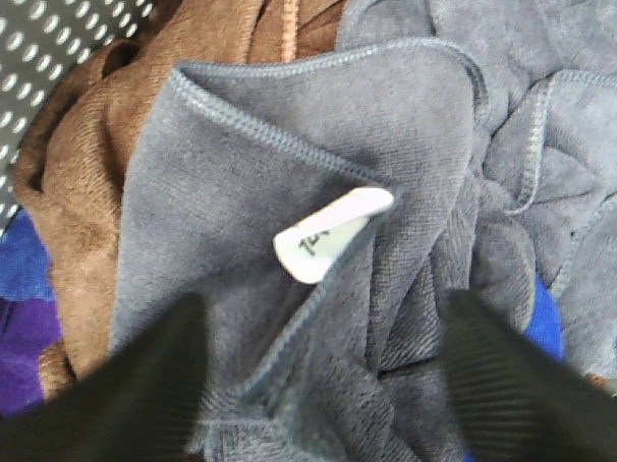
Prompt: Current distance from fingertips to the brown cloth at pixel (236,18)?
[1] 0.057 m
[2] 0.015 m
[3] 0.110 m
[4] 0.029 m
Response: [3]

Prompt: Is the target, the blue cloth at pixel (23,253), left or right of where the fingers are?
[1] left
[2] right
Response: [1]

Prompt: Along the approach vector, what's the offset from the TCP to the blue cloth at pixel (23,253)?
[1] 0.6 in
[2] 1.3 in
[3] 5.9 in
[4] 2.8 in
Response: [4]

